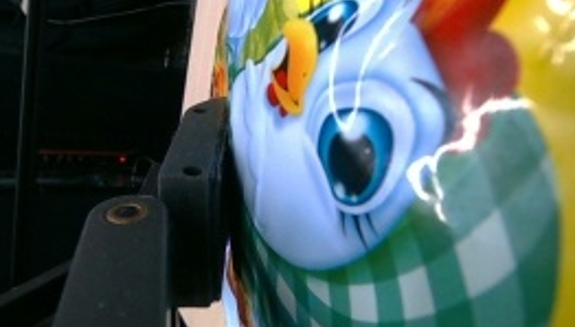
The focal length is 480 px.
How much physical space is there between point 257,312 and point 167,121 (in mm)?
1903

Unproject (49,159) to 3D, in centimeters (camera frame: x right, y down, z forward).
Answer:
(-92.7, -1.8, 182.8)

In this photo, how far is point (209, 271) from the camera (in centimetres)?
8.9

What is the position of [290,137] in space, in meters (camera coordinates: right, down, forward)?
(0.000, -0.004, 0.073)

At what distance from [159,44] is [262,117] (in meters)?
1.98

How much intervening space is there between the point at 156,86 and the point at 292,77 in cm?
184.1

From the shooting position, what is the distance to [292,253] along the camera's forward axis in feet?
0.24

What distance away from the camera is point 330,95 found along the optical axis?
6.5cm

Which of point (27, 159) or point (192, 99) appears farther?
point (27, 159)

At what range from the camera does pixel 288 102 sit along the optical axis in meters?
0.07

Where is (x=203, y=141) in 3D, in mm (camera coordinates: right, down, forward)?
(-17, -4, 96)

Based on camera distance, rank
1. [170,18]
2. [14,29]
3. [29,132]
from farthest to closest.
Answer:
[170,18] → [14,29] → [29,132]

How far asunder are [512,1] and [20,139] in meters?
1.15

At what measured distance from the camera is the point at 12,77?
1.45 m

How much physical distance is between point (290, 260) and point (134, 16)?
74.97 inches

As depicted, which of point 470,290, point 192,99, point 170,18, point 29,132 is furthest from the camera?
point 170,18

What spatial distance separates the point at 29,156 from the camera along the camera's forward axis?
1.05 m

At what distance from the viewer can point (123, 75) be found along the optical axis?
5.794ft

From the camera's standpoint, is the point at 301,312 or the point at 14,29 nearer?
the point at 301,312

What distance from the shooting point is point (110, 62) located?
1714 millimetres

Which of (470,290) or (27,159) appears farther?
(27,159)

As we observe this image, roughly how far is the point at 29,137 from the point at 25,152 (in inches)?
1.58

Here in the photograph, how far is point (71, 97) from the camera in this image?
1.73 metres
